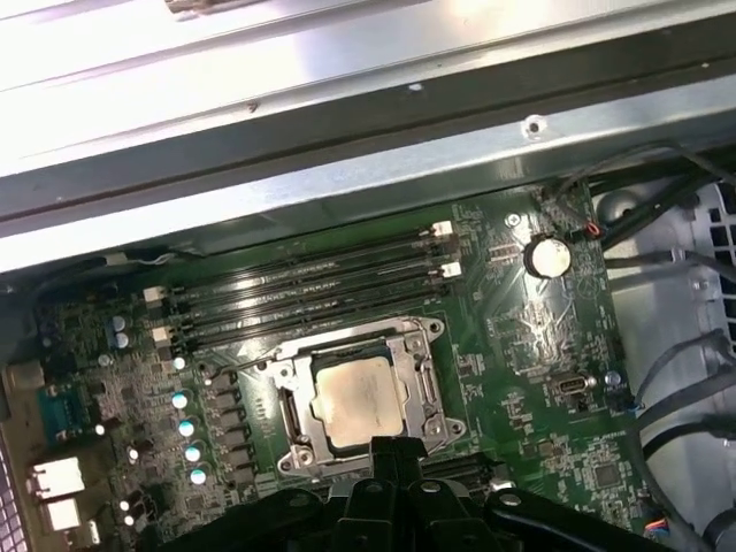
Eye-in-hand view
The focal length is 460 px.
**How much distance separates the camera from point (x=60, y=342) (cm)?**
24.6 centimeters

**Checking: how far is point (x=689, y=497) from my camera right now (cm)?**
26.3 centimeters

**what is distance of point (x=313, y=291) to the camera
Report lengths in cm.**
24.4 centimeters

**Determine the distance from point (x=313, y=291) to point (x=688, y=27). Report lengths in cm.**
18.8 centimeters

